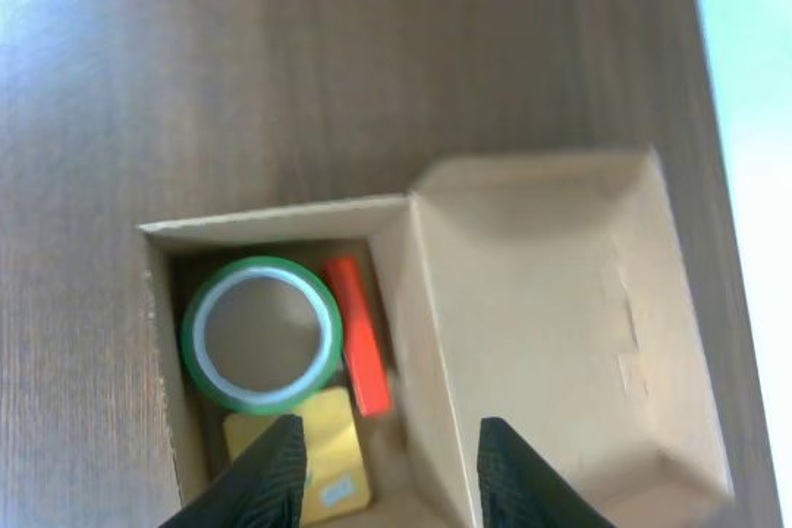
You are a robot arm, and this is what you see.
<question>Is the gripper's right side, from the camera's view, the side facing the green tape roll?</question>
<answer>No</answer>
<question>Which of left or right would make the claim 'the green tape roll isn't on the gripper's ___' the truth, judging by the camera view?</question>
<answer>Right</answer>
